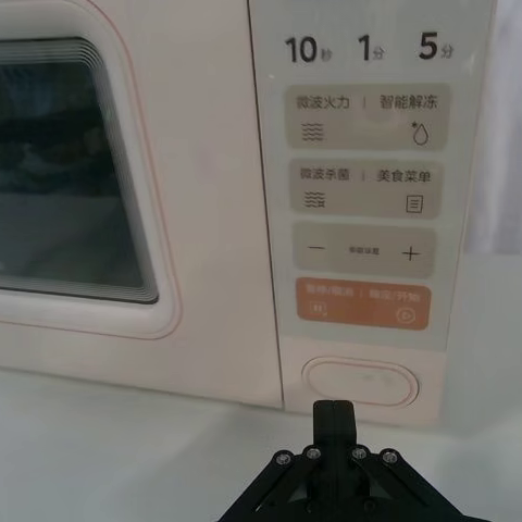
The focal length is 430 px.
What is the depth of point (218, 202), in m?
0.18
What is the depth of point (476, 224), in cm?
49.5
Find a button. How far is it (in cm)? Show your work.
Pixel: (371, 383)
Opposite edges: (303, 376), (418, 388)
Apparent size = √((418 − 303)² + (388 − 376)²) = 116 px
Actual size ≈ 5.7 cm
Distance from the camera = focal length × actual size ÷ apparent size = 430 × 5.7 ÷ 116 = 21.1 cm
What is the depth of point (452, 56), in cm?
13.6
